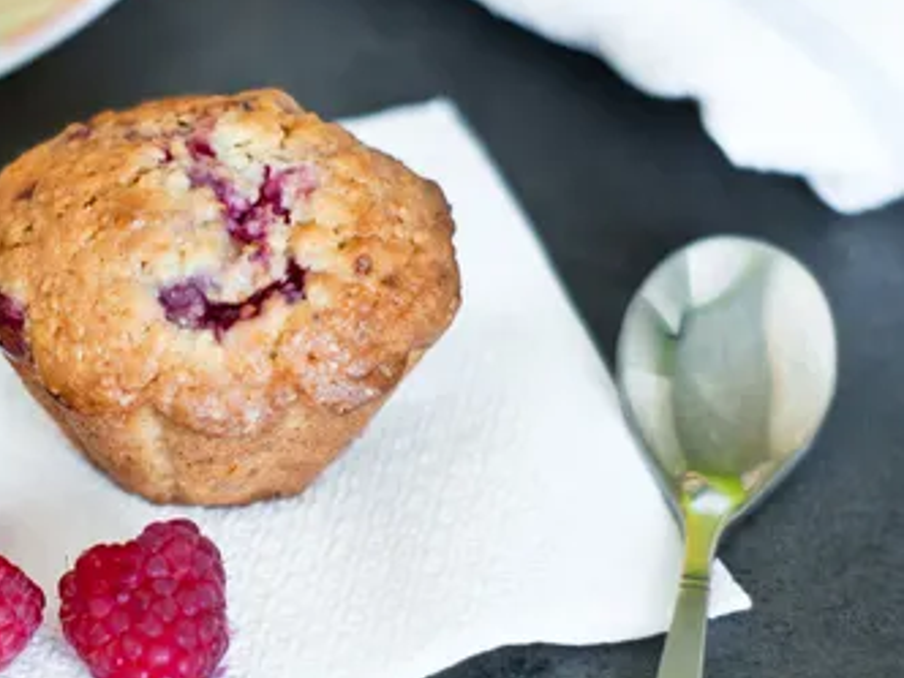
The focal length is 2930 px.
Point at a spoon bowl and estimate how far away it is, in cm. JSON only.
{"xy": [728, 368], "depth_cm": 41.6}
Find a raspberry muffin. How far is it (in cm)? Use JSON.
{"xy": [213, 292], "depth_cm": 38.4}
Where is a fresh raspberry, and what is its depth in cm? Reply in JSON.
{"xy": [148, 614], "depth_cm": 36.8}
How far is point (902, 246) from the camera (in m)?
0.454
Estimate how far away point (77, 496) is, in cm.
40.4
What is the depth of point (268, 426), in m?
0.384
